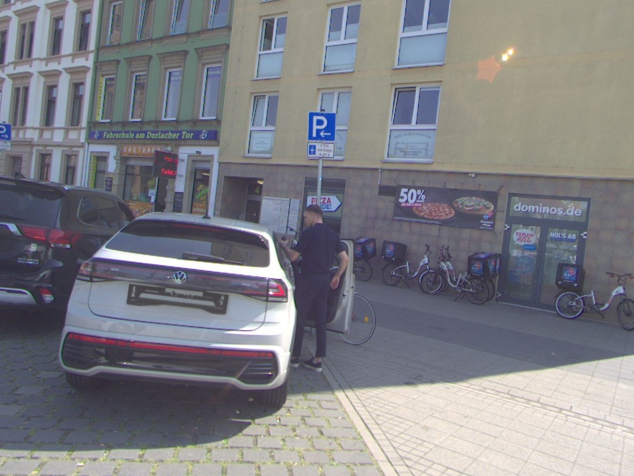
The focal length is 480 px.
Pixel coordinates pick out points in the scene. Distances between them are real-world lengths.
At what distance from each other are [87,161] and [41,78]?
663cm

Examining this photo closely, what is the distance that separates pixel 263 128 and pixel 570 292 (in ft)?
37.1

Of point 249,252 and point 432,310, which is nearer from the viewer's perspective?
point 249,252

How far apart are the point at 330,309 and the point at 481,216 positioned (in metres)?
8.41

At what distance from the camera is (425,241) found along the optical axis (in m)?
13.6

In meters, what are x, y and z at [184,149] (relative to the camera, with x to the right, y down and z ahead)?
(-5.34, -3.44, 19.88)

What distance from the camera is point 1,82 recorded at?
95.8 ft

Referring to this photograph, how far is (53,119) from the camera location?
84.9ft

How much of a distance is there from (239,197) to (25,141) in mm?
15085

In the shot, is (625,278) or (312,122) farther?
(625,278)

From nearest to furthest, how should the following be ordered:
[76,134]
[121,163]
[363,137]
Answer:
[363,137] < [121,163] < [76,134]

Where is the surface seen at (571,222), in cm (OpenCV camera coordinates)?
(626, -36, 1143)

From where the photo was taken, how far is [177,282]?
3.29 m

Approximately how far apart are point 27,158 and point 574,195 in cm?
2700

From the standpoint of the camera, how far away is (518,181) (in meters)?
12.2

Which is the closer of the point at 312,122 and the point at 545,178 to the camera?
the point at 312,122

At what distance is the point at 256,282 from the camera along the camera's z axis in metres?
3.48

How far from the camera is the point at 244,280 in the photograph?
3404 millimetres

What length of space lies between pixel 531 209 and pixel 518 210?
1.13 ft

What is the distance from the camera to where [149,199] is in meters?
22.8

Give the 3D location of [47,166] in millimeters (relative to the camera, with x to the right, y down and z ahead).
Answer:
(-14201, -3657, 26351)

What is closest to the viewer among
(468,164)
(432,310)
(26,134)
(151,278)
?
(151,278)

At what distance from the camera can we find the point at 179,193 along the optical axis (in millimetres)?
19861
